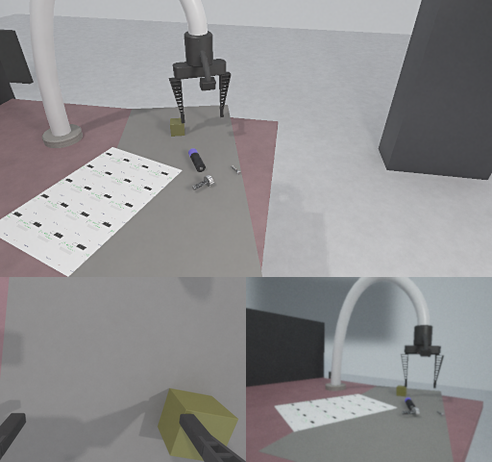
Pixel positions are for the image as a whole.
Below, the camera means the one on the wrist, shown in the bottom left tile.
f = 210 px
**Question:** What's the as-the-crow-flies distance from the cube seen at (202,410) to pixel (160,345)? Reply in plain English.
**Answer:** About 53 millimeters, straight-line.

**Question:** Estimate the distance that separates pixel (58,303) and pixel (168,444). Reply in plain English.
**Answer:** approx 126 millimeters

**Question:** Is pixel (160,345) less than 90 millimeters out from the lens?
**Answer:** no

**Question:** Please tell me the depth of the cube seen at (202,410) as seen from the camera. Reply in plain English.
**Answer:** It's 141 millimeters away.

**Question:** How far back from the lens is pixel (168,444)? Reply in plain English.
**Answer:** 152 millimeters, roughly.

